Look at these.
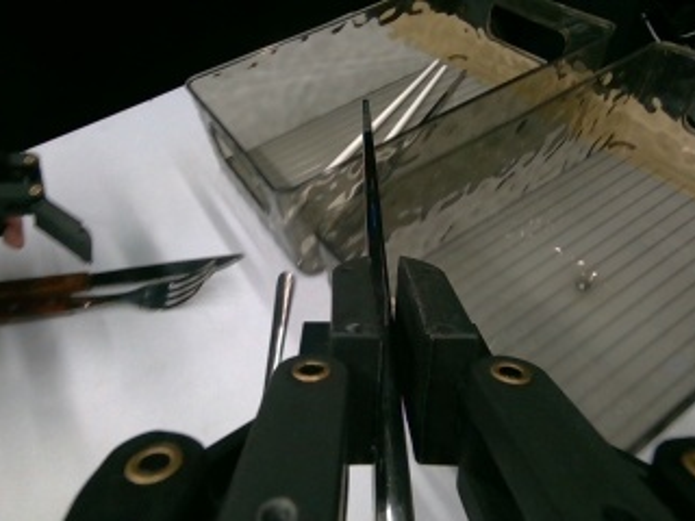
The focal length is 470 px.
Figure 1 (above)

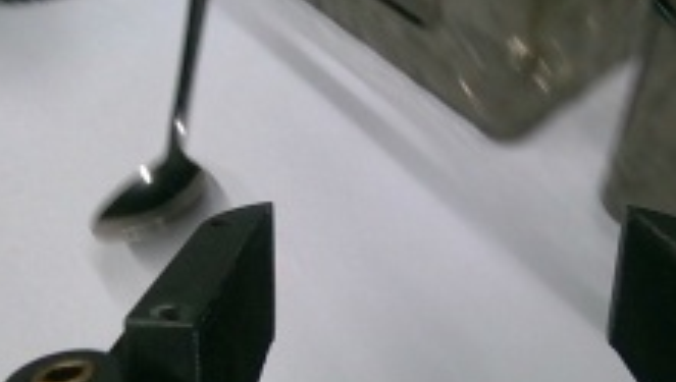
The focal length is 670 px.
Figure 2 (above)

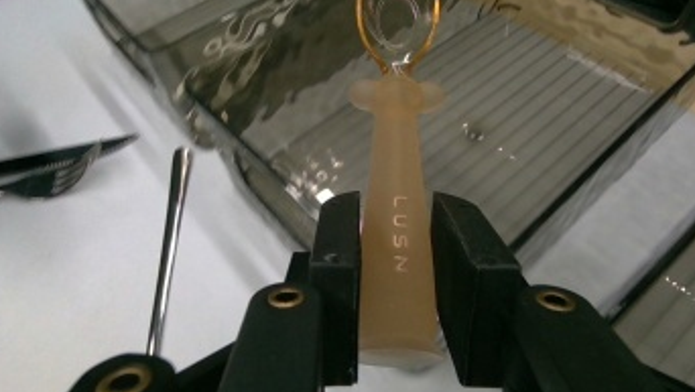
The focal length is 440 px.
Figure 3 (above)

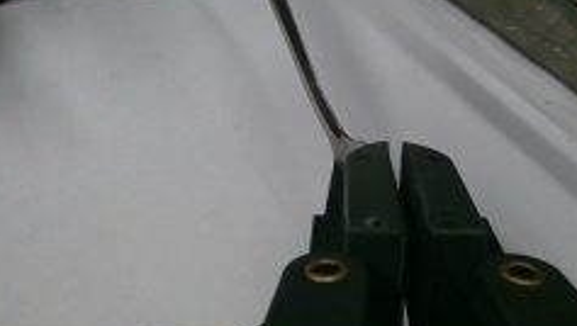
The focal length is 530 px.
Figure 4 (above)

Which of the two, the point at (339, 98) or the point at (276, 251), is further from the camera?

The point at (339, 98), it's more distant.

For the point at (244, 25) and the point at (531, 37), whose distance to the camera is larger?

That's the point at (244, 25).

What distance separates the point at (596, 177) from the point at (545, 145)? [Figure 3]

Somewhere around 0.09 m.

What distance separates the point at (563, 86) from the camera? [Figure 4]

Looks like 0.17 m.

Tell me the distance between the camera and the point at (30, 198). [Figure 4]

The camera is 0.18 m from the point at (30, 198).

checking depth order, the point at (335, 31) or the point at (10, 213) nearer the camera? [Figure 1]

The nearer one is the point at (10, 213).

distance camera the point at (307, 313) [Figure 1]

0.29 m, roughly.

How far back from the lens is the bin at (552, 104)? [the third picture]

Roughly 0.28 m from the viewpoint.

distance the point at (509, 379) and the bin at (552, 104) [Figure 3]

0.25 m or so.

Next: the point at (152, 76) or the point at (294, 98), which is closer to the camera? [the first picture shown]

Going with the point at (294, 98).

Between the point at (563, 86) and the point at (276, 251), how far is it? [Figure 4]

It comes to 0.11 m.

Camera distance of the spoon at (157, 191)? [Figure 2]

It's about 0.23 m away.

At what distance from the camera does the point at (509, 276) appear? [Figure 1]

It's 0.29 m away.

